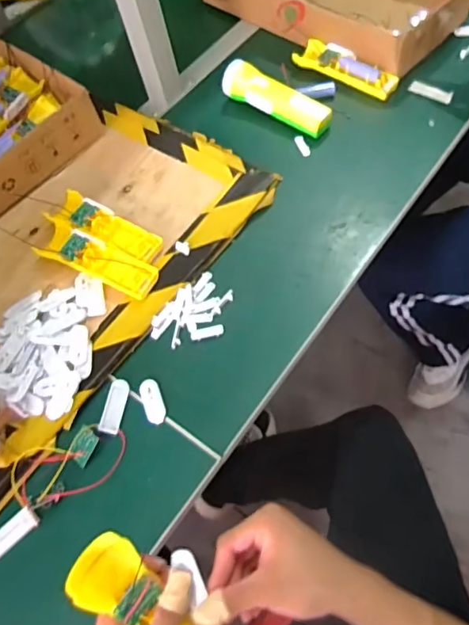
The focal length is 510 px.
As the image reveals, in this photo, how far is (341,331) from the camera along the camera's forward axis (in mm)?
1309

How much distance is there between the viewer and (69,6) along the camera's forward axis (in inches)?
46.25

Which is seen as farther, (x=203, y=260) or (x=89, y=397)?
(x=203, y=260)

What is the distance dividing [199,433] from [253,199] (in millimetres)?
314

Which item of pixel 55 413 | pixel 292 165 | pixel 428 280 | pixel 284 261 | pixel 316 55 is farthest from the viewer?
pixel 428 280

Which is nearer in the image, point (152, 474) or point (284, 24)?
point (152, 474)

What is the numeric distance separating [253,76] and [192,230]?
0.258m

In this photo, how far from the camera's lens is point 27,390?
1.824ft

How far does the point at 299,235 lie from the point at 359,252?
0.254 ft

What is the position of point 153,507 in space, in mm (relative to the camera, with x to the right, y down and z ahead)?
(-88, 212, 562)

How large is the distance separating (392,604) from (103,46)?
134.9cm

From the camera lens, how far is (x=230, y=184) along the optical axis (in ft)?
2.244

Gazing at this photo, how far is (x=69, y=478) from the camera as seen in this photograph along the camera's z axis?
1.730 ft

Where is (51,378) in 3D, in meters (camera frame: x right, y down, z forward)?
(-0.199, 0.072, 0.566)

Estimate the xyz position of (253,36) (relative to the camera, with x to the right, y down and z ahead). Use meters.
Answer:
(0.031, -0.464, 0.850)

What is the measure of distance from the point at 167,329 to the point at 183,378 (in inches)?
2.51

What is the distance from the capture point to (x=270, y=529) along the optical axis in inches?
16.29

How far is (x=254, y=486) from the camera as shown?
3.356ft

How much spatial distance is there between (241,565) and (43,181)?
1.837ft

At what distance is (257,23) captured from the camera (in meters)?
0.847

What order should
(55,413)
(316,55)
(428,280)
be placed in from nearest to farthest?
1. (55,413)
2. (316,55)
3. (428,280)

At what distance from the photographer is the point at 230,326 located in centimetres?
59.4
